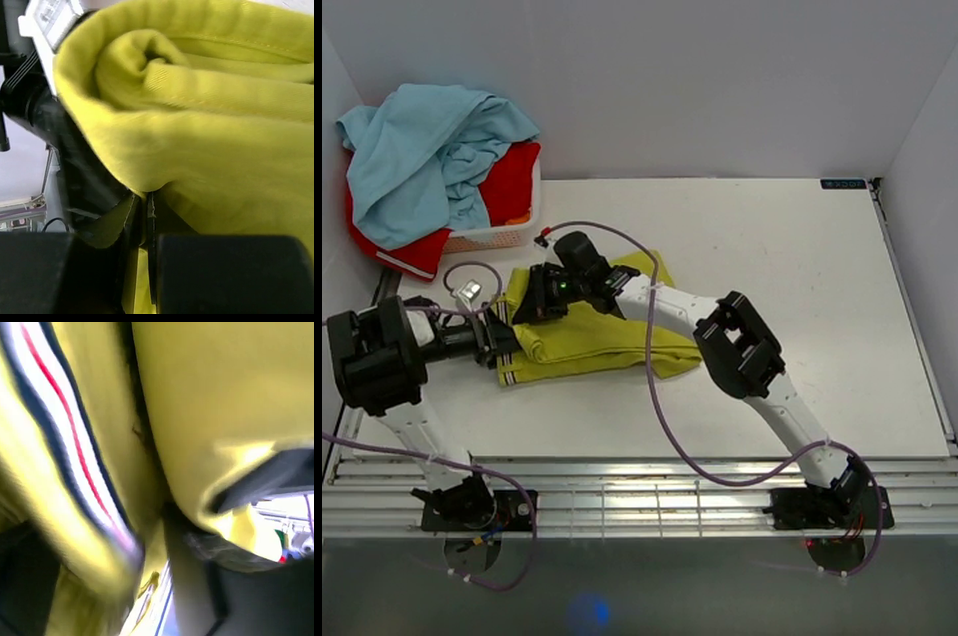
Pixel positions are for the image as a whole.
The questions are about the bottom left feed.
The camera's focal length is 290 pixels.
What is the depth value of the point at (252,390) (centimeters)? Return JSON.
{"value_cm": 8}
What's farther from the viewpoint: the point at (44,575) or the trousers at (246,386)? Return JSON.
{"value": "point at (44,575)"}
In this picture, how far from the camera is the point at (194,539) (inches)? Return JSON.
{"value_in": 4}
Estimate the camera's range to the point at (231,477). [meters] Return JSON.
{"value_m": 0.09}
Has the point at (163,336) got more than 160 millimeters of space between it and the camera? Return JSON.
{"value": false}
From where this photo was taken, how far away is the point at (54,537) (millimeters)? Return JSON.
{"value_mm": 83}
